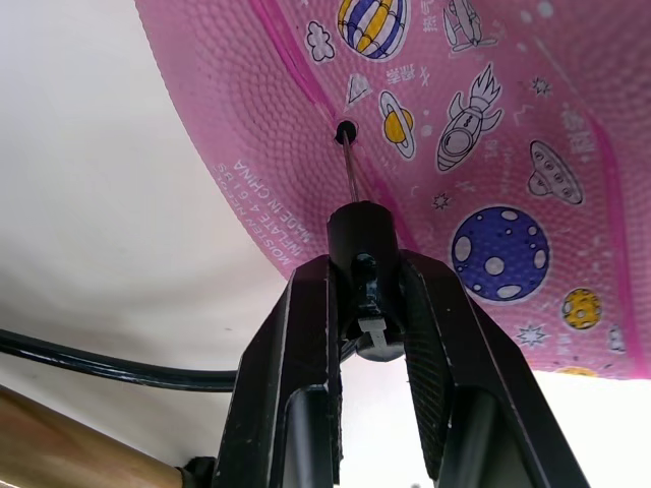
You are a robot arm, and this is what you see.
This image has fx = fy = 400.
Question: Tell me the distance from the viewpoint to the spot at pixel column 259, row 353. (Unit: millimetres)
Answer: 67 mm

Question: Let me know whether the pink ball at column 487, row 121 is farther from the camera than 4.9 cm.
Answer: Yes

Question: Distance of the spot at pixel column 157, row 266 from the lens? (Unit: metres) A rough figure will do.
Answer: 0.15 m

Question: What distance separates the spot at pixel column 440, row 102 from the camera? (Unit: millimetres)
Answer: 102 mm

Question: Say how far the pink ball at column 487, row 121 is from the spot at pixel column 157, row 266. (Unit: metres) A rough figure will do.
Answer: 0.12 m

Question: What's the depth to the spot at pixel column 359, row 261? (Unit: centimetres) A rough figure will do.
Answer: 9 cm

